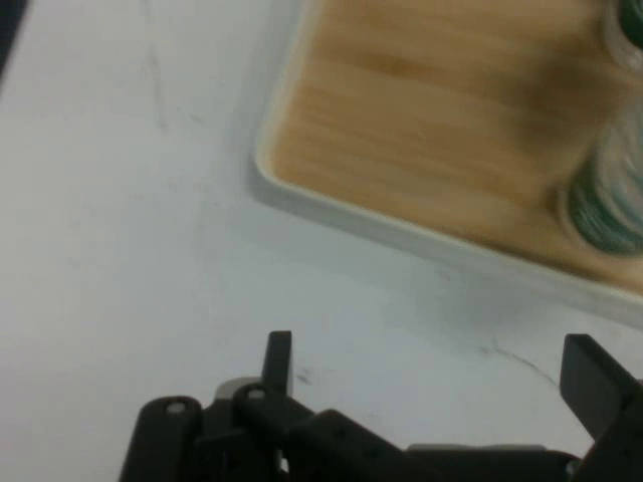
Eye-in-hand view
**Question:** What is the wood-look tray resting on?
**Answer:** A white surface

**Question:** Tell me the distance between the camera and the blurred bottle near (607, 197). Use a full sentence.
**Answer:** In camera coordinates, the blurred bottle near (607, 197) has a depth of 280 millimetres.

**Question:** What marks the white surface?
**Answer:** The white surface has a few thin, dark scuffs and scratches.

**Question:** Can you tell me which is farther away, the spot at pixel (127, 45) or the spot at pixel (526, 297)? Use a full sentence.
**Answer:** Of the two, the spot at pixel (127, 45) and the spot at pixel (526, 297), the farther is the spot at pixel (127, 45).

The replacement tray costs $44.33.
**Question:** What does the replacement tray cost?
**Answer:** $44.33

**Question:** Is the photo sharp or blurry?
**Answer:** Somewhat blurry

